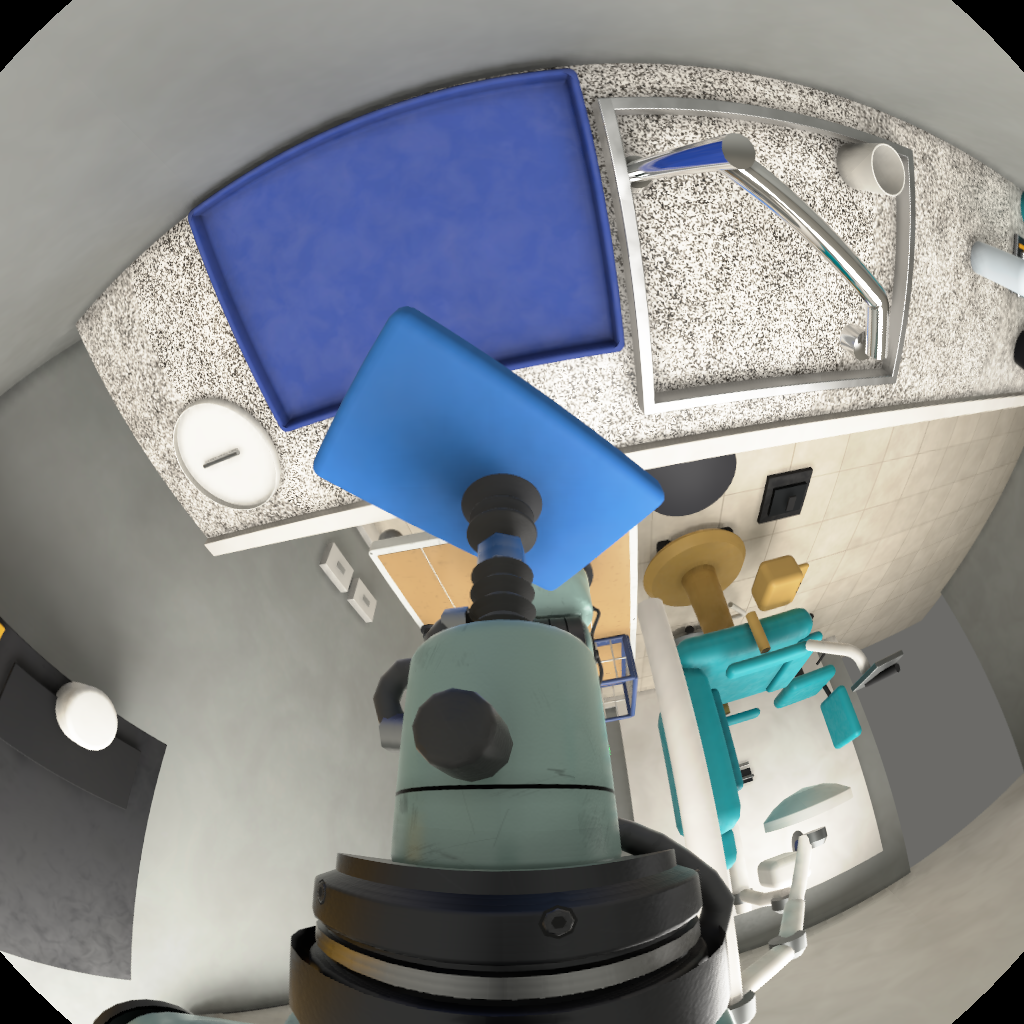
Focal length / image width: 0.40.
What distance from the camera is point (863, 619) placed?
9.996 ft

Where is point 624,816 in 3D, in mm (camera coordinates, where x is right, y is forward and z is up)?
(947, 2665, -2563)

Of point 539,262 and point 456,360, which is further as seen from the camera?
point 539,262

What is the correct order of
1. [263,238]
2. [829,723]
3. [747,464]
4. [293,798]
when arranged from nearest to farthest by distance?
[263,238], [293,798], [747,464], [829,723]

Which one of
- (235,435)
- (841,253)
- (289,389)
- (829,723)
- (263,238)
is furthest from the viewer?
(829,723)

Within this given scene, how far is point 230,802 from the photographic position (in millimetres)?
704

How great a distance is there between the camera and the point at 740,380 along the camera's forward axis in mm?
551

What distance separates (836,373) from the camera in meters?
0.518

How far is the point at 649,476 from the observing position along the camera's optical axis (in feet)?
0.412

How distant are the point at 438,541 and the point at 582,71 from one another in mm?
728

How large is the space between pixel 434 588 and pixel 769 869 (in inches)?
83.77

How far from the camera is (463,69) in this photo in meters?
0.244

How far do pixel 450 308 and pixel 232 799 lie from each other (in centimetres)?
126.0

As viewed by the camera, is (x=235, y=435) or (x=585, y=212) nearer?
(x=585, y=212)

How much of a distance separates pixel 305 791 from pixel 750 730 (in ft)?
11.522

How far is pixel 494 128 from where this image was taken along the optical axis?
1.054ft

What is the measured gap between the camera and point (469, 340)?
50.8 centimetres

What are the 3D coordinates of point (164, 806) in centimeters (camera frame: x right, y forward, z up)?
(-79.9, 50.7, -67.7)

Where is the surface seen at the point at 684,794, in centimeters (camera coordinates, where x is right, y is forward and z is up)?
(50.8, 92.1, -83.2)

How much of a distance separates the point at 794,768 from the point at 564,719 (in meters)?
4.041

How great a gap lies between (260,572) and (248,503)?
0.569 meters

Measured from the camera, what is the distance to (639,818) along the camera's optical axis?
2569mm

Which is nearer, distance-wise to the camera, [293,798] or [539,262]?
[539,262]
